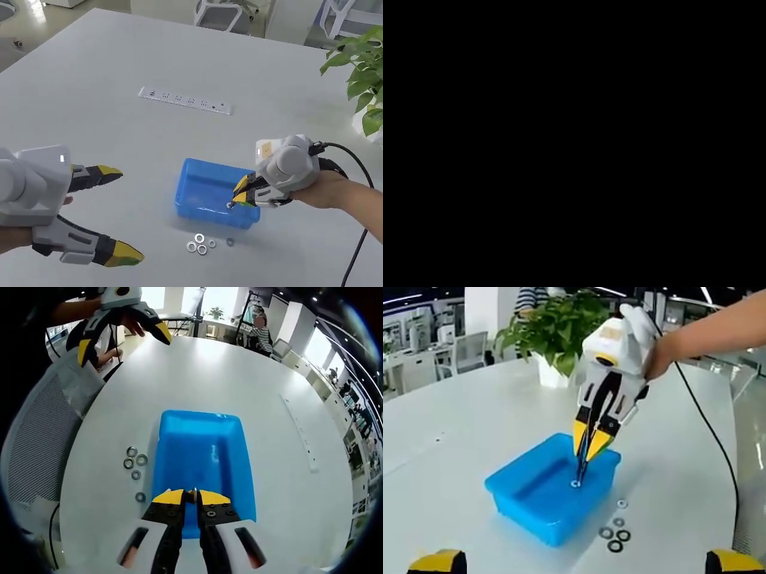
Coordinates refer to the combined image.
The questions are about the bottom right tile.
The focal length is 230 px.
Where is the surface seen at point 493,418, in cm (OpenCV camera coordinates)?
(-21.0, -3.3, 56.4)

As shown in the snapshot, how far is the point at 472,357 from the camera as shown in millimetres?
2439

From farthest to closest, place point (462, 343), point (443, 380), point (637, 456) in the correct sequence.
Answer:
1. point (462, 343)
2. point (443, 380)
3. point (637, 456)

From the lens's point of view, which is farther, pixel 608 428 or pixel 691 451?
pixel 691 451

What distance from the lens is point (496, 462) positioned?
1.299 feet

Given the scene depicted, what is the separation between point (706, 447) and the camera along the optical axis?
1.525 feet

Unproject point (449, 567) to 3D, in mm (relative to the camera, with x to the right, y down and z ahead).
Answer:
(-58, 60, 77)

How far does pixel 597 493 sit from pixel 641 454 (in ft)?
0.551

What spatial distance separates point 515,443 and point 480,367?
7.776 ft

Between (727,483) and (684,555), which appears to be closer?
(684,555)

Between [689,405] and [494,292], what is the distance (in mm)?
3069

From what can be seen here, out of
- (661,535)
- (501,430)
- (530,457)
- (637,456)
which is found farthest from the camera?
(501,430)

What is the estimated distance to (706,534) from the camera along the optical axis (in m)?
0.255

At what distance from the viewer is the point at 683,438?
49.4 cm

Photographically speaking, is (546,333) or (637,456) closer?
(637,456)

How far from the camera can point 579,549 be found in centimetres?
24.5

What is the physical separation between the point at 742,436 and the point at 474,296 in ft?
13.411

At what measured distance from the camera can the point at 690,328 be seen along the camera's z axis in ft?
0.897

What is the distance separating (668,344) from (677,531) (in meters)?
0.262

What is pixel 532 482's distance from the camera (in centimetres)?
34.7

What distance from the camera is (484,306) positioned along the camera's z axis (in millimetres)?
2820

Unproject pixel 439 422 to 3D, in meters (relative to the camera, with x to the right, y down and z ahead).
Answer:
(-0.370, -0.031, 0.546)

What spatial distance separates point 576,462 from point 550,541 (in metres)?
0.169
